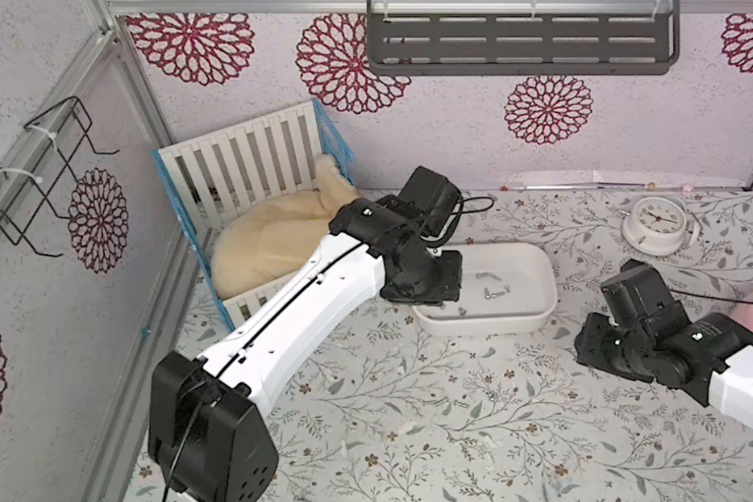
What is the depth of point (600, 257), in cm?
112.8
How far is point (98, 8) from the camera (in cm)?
93.2
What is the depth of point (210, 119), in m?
1.117
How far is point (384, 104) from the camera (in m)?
1.131
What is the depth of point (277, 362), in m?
0.488
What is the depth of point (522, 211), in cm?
121.1
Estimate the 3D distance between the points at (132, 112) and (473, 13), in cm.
62.9
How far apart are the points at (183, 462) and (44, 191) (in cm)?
49.2
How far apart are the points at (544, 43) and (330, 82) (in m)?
0.393
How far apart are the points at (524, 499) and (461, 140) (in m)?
0.677
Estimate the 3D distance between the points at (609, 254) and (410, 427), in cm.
50.0
